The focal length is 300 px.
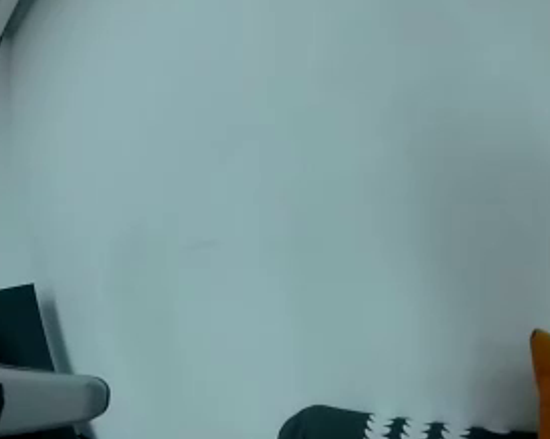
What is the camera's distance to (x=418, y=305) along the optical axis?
0.441 meters

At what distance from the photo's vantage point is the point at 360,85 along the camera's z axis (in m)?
0.516

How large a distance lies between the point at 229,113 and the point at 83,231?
729 millimetres

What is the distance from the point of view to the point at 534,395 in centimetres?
32.1

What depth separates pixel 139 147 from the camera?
32.72 inches

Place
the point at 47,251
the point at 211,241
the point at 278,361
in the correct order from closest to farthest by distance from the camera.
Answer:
1. the point at 278,361
2. the point at 211,241
3. the point at 47,251

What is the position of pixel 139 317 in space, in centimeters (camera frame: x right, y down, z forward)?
(-40.9, 27.1, 83.7)

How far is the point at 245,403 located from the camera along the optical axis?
2.007ft

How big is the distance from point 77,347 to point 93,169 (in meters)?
0.771

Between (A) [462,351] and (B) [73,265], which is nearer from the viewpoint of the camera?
(A) [462,351]

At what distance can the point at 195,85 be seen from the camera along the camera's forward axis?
722 mm

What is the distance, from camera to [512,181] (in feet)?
1.266

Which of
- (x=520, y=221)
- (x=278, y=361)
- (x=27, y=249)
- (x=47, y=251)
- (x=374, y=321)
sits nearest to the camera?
(x=520, y=221)

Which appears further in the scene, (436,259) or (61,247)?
(61,247)

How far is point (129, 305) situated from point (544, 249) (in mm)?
999

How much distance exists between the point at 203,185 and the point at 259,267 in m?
0.232

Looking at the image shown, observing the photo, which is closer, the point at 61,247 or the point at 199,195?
the point at 199,195

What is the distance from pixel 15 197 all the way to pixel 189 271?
156.8cm

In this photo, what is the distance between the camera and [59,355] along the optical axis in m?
1.274

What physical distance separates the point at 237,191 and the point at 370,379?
0.446 m

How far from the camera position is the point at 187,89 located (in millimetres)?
736

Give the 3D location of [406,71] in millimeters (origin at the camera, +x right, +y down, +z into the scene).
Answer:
(198, -243, 476)

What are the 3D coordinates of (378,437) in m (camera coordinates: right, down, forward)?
(0.179, 0.350, 0.401)
